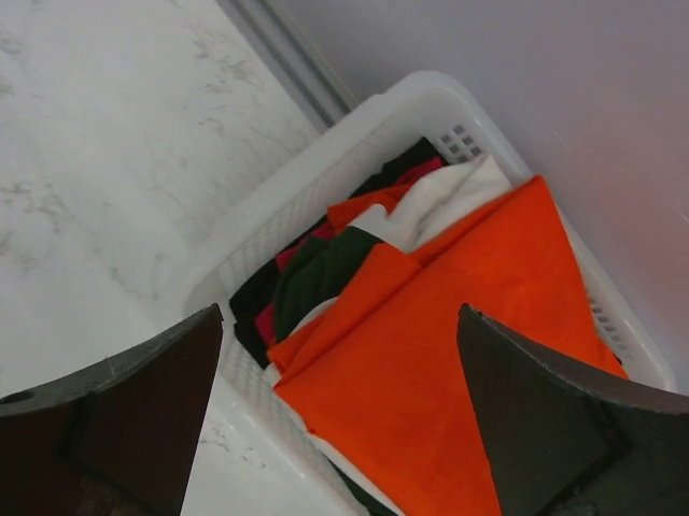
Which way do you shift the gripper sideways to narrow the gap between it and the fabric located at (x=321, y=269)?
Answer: left
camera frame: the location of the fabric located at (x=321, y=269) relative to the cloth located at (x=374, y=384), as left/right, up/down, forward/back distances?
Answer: left by 3.2 centimeters; up by 6.6 centimeters; forward by 3.1 centimeters
